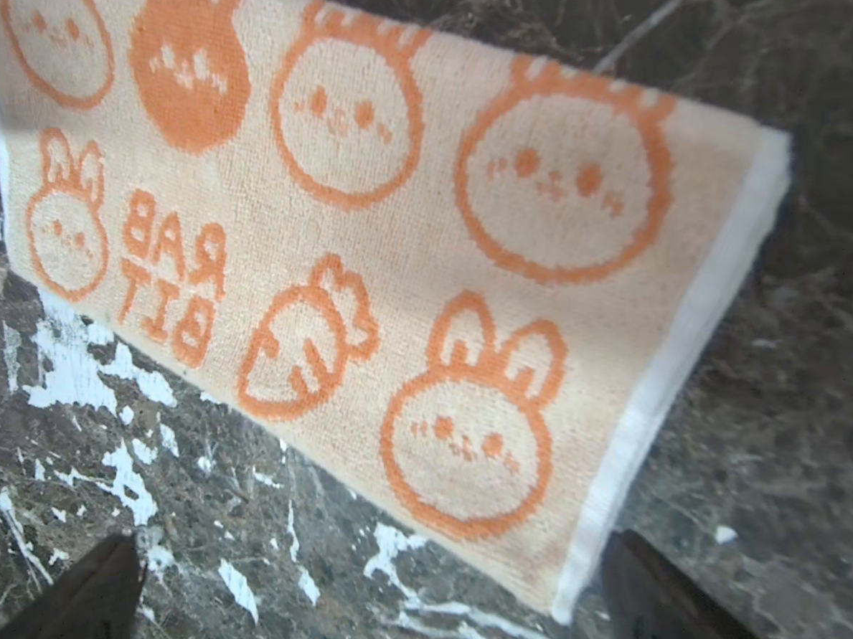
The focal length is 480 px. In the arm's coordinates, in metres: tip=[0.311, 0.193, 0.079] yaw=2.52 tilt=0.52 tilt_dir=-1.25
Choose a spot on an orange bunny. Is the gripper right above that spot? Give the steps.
Orange bunny: at (465, 431)
Spot straight below the gripper: (444, 429)
Error right in the picture ≈ 0.006 m
Error up in the picture ≈ 0.000 m
Picture right, in the arm's axes = (cos(yaw), sin(yaw)) = (cos(2.52), sin(2.52)) = (-0.813, 0.582)
Picture up, in the arm's axes = (-sin(yaw), cos(yaw)) = (-0.582, -0.813)
Move = error right · picture right + error up · picture up = 0.006 · (-0.813, 0.582) + 0.000 · (-0.582, -0.813) = (-0.005, 0.003) m
Goal = tip + move = (0.311, 0.193) + (-0.005, 0.003) = (0.306, 0.196) m
Distance to move = √((-0.005)² + 0.003²) = 0.006 m
Lined up (within 0.02 m)? 0.006 < 0.02, so yes
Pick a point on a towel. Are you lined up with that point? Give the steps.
Towel: at (422, 237)
Spot straight below the gripper: (444, 429)
Error right in the picture ≈ -0.007 m
Error up in the picture ≈ 0.055 m
Picture right, in the arm's axes = (cos(yaw), sin(yaw)) = (cos(2.52), sin(2.52)) = (-0.813, 0.582)
Picture up, in the arm's axes = (-sin(yaw), cos(yaw)) = (-0.582, -0.813)
Move = error right · picture right + error up · picture up = -0.007 · (-0.813, 0.582) + 0.055 · (-0.582, -0.813) = (-0.026, -0.049) m
Goal = tip + move = (0.311, 0.193) + (-0.026, -0.049) = (0.285, 0.144) m
Distance to move = √((-0.026)² + (-0.049)²) = 0.055 m
Lined up (within 0.02 m)? 0.055 ≥ 0.02, so no
